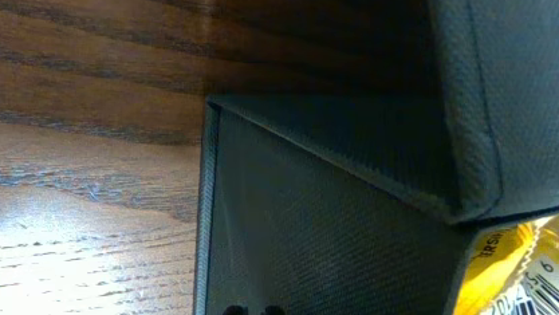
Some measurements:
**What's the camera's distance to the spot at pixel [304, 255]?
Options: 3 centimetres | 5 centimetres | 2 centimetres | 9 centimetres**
9 centimetres

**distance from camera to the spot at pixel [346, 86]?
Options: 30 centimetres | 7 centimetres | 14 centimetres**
14 centimetres

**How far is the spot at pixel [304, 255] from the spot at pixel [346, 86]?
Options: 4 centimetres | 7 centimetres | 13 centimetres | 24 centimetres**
7 centimetres

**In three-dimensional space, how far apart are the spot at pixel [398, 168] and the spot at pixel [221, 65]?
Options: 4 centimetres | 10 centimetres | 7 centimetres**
7 centimetres

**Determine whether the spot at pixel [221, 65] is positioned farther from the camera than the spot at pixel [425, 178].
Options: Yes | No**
Yes

